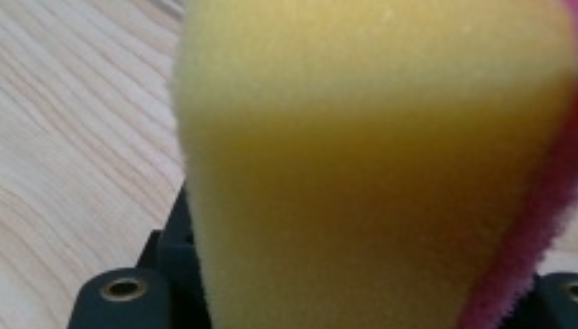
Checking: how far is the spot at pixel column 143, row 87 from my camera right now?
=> 20.8 cm
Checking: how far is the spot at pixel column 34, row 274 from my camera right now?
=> 15.7 cm
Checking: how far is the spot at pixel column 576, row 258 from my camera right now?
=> 16.1 cm
